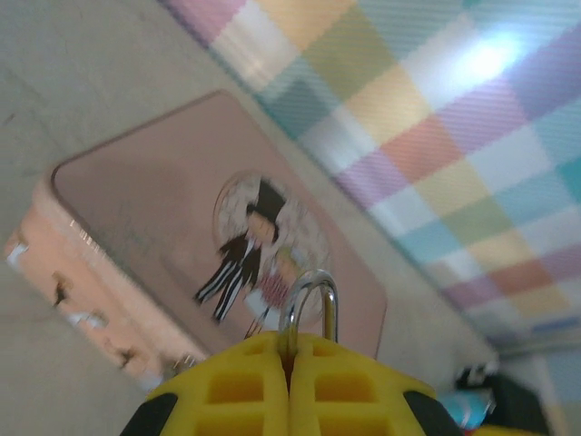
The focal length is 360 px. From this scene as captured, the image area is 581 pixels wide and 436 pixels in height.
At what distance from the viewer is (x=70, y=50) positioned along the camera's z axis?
0.977ft

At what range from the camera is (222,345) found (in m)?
0.189

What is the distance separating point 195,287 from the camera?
0.628 feet

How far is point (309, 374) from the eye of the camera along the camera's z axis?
69mm

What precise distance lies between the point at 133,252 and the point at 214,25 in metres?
0.379

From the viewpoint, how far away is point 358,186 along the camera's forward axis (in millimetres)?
580

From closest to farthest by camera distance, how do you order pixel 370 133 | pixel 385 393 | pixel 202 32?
pixel 385 393
pixel 202 32
pixel 370 133

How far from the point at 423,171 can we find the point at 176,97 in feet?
1.216

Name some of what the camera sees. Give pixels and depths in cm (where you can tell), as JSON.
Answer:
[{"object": "padlock", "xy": [331, 309]}, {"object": "pink tin", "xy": [154, 200], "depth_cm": 19.5}]

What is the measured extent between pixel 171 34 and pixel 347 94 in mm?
232

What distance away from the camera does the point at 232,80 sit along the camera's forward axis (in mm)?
465

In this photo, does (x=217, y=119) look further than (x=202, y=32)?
No

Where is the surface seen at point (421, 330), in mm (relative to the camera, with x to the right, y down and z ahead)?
(216, 176, 562)

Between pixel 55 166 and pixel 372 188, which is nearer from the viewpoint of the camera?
pixel 55 166

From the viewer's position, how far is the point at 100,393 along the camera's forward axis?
0.697ft

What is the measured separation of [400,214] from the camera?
1.987 feet

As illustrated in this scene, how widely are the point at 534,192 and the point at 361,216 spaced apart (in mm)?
260

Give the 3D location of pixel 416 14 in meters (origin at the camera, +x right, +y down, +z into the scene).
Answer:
(0.150, -0.234, 0.405)
